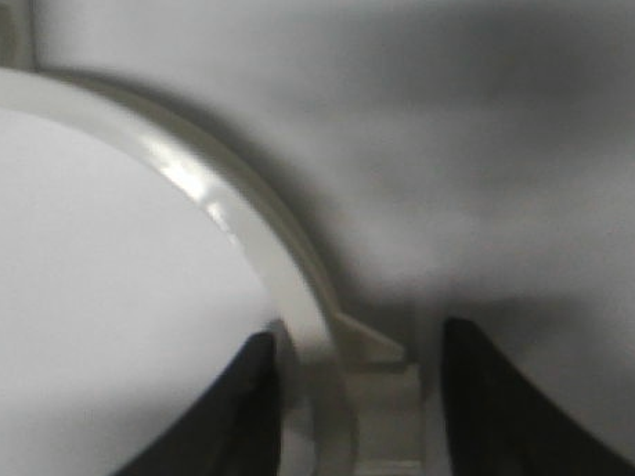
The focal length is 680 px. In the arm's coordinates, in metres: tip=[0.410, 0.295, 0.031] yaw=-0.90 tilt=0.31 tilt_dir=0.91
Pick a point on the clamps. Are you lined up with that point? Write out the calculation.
Clamps: pixel (215, 204)
Where the gripper would land: (372, 381)
Offset right in the picture ≈ -0.022 m
Offset up in the picture ≈ 0.032 m
Picture right, in the arm's axes = (cos(yaw), sin(yaw)) = (cos(-0.90), sin(-0.90)) = (0.622, -0.783)
Picture up, in the arm's axes = (-sin(yaw), cos(yaw)) = (0.783, 0.622)
Move = offset right × picture right + offset up × picture up = -0.022 × (0.622, -0.783) + 0.032 × (0.783, 0.622) = (0.011, 0.037) m
New position = tip + move = (0.410, 0.295) + (0.011, 0.037) = (0.421, 0.332) m
Length of the move = √(0.011² + 0.037²) = 0.039 m
Lined up (within 0.02 m)? 0.039 ≥ 0.02, so no
